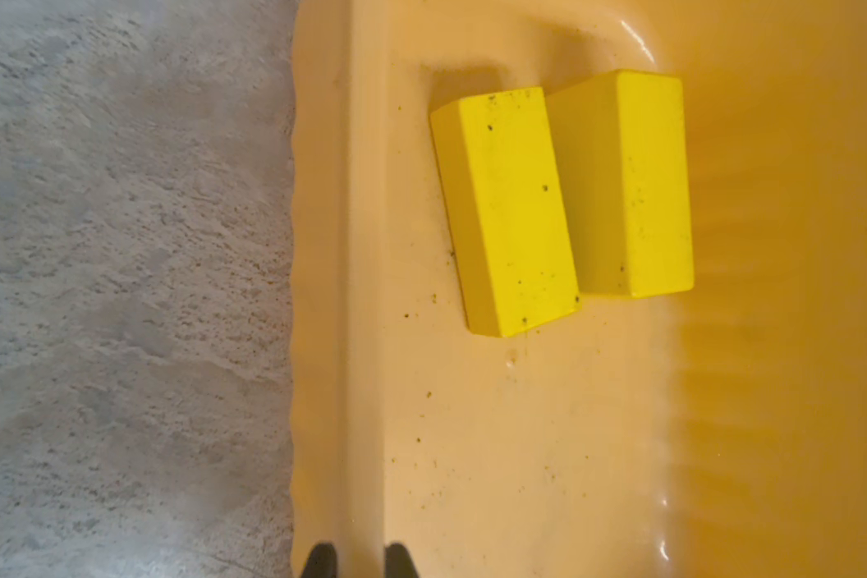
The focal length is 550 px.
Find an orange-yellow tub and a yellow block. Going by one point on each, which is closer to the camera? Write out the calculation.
Orange-yellow tub: at (639, 478), depth ~ 19.7 cm
Yellow block: at (492, 132), depth ~ 15.1 cm
Depths: 15.1 < 19.7
Closer to the camera: yellow block
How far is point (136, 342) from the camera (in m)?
0.121
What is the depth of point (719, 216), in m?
0.191
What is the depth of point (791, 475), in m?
0.178
